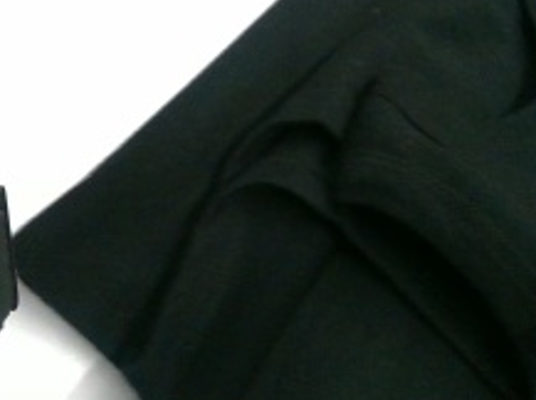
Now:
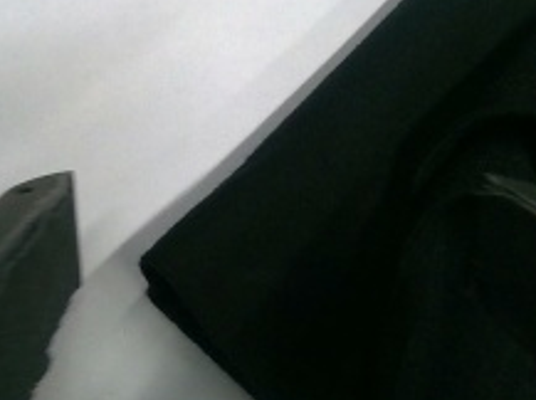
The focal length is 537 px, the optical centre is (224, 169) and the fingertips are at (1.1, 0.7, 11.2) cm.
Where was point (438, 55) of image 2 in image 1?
[270, 73]
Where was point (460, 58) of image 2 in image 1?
[289, 73]
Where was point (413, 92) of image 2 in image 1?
[242, 106]
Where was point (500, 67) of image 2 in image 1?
[303, 82]
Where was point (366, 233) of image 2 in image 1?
[187, 222]
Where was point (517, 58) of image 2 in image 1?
[315, 73]
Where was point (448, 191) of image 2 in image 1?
[240, 184]
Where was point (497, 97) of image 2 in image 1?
[286, 108]
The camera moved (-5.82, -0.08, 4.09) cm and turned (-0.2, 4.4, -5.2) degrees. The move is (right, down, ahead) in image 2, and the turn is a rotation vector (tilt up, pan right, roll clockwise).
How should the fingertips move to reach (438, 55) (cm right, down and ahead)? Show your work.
In image 1: (270, 73)
Lens distortion: small
Without the rotation = (270, 73) rotated by (0.2, -4.4, 5.2) degrees = (237, 74)
Disparity in x = 237 − 438 = -201 px
Pixels from centre = 237 − 224 = 13 px
Depth = (focal length × move right − pixels from centre × move ahead) ÷ disparity = (537 × (-5.82) − 13 × 4.09) ÷ (-201) = (-3125.34 − 53.17) ÷ (-201) = -3178.51 ÷ (-201) = 15.8 cm
Right of the camera = (x − centre x) × depth ÷ focal length = (438 − 224) × 15.8 ÷ 537 = 6.3 cm
Down from the camera = (y − centre y) × depth ÷ focal length = (55 − 169) × 15.8 ÷ 537 = -3.4 cm
From the fingertips = (right, down, depth) − fingertips = (6.3, -3.4, 15.8) − (1.1, 0.7, 11.2) = (5.2, -4.1, 4.6) cm
Between the fingers? no
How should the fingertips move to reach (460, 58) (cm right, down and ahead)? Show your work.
In image 1: (289, 73)
Lens distortion: small
Without the rotation = (289, 73) rotated by (0.2, -4.4, 5.2) degrees = (256, 76)
Disparity in x = 256 − 460 = -204 px
Pixels from centre = 256 − 224 = 32 px
Depth = (focal length × move right − pixels from centre × move ahead) ÷ disparity = (537 × (-5.82) − 32 × 4.09) ÷ (-204) = (-3125.34 − 130.88) ÷ (-204) = -3256.22 ÷ (-204) = 16.0 cm
Right of the camera = (x − centre x) × depth ÷ focal length = (460 − 224) × 16.0 ÷ 537 = 7.0 cm
Down from the camera = (y − centre y) × depth ÷ focal length = (58 − 169) × 16.0 ÷ 537 = -3.3 cm
From the fingertips = (right, down, depth) − fingertips = (7.0, -3.3, 16.0) − (1.1, 0.7, 11.2) = (5.9, -4.0, 4.8) cm
Between the fingers? no
